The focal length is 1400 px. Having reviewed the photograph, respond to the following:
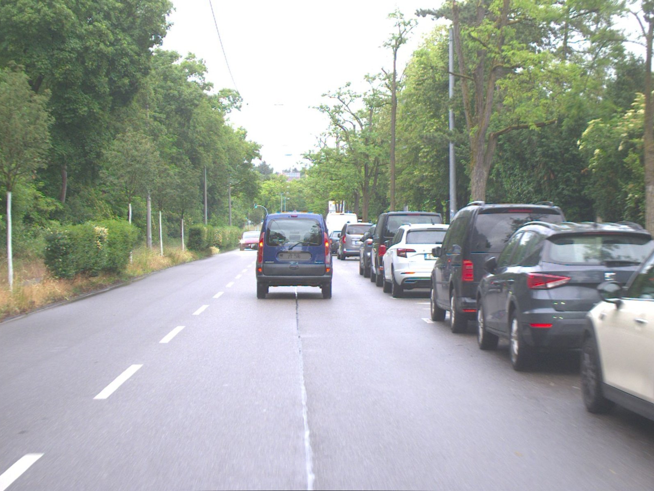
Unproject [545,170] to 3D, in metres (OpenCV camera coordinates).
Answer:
(7.08, -2.42, 45.50)

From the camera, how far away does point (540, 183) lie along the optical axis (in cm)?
4507

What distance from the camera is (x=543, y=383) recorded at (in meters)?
13.7

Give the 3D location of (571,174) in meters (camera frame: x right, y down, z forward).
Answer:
(7.39, -2.14, 42.52)

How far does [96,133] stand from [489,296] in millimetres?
51804

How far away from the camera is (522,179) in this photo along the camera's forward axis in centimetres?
4666

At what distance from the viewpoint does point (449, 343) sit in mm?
18291

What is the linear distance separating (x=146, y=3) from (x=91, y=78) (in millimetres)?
5486

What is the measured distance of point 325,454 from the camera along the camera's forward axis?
922cm

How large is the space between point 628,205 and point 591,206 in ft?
24.2

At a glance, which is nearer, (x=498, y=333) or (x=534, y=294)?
(x=534, y=294)

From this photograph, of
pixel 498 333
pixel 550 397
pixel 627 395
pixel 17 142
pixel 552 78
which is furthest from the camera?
pixel 552 78

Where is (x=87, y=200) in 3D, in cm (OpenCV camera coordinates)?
(-1251, -235, 7305)

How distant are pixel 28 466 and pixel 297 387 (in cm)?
457

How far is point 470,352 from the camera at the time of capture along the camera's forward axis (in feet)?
55.3

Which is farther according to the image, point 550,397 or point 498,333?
point 498,333

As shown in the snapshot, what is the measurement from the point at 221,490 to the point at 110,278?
30.6 meters

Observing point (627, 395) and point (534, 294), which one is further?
point (534, 294)

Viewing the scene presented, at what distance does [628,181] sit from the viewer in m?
35.2

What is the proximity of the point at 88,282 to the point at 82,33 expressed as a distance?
31630 millimetres

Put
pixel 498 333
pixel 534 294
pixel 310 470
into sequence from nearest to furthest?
pixel 310 470, pixel 534 294, pixel 498 333

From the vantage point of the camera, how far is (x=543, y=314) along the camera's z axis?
14.0 meters

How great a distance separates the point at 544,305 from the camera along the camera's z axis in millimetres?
13892
